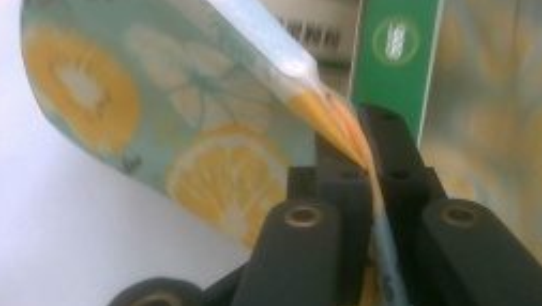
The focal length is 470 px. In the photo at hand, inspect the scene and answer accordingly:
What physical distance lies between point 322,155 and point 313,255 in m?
0.030

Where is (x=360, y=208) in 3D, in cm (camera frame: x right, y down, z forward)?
(1.6, 1.0, 8.2)

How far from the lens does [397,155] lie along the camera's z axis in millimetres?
90

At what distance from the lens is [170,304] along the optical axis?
6.1 cm

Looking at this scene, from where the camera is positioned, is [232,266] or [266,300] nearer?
[266,300]

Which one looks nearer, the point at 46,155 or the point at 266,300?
the point at 266,300

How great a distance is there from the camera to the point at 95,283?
0.815 ft

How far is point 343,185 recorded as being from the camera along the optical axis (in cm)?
8.2

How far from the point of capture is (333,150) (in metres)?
0.093

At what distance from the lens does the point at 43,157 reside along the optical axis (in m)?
0.271

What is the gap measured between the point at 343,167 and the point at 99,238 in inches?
7.99

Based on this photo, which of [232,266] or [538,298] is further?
[232,266]

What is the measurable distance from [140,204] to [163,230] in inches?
0.78

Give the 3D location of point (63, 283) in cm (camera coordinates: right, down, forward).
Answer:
(-10.3, 6.4, 24.7)

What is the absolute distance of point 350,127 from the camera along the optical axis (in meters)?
0.094

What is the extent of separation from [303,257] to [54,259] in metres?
0.221

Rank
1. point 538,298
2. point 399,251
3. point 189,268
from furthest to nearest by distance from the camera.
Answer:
1. point 189,268
2. point 399,251
3. point 538,298

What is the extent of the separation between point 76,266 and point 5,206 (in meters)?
0.051

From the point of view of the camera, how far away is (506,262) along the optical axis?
6.0 centimetres

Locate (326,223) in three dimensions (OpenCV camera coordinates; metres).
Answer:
(0.009, 0.011, 0.071)

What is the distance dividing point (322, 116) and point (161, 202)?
191mm

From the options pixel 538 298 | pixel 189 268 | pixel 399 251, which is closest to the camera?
pixel 538 298

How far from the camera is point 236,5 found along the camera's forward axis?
3.57 inches
